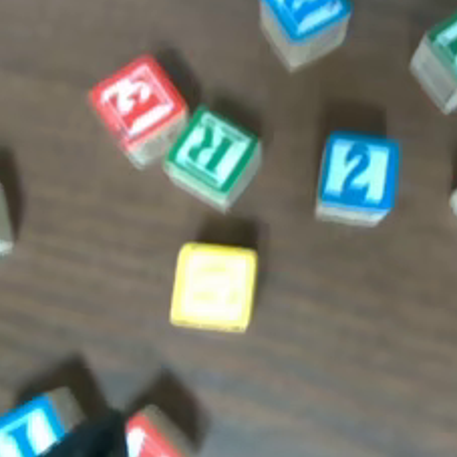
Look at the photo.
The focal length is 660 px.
Query: will need to grip the yellow cube at (216, 274), how wide is it
A: 0.5 cm B: 1.7 cm C: 3.0 cm D: 0.9 cm
Result: C
Query: How much distance separates the camera from the blue-lettered block at (359, 158)?
A: 26.8 cm B: 12.8 cm
Result: A
Query: The yellow cube at (216, 274) is how far from the blue-framed cube at (33, 427)?
A: 4.9 cm B: 8.9 cm
Result: B
Query: In this picture, how far from the camera is the blue-framed cube at (33, 427)?
A: 16.0 cm B: 10.5 cm C: 37.4 cm D: 24.5 cm
Result: D
